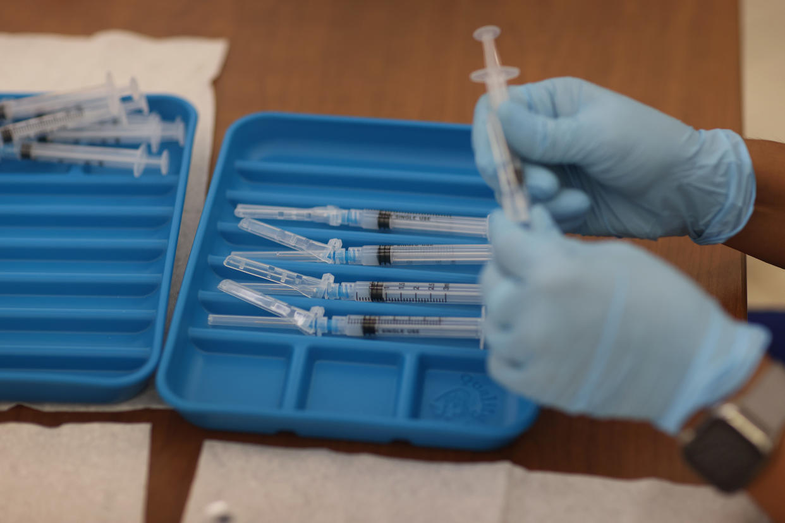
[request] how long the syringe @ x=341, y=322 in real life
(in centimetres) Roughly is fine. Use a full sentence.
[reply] At full length, the syringe @ x=341, y=322 measures close to 14 cm.
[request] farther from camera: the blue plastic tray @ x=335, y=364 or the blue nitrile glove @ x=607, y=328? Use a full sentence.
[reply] Of the blue plastic tray @ x=335, y=364 and the blue nitrile glove @ x=607, y=328, the one farther from the camera is the blue plastic tray.
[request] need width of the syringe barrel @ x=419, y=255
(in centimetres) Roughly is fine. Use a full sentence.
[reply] A gripper closing on the syringe barrel @ x=419, y=255 needs an opening of about 1 cm.
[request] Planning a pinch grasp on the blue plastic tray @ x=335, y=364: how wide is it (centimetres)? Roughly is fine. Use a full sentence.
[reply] The real-world width of the blue plastic tray @ x=335, y=364 is close to 18 cm.
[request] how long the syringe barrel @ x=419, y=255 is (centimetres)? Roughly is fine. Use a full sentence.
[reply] The span of the syringe barrel @ x=419, y=255 along its longest direction is 8 cm.
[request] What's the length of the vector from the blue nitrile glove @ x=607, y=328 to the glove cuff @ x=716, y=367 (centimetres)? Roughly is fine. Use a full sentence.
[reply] The straight-line distance between the blue nitrile glove @ x=607, y=328 and the glove cuff @ x=716, y=367 is 5 cm.
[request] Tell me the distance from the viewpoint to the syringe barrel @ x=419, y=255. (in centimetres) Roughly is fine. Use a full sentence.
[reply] The range from the camera to the syringe barrel @ x=419, y=255 is 50 cm.
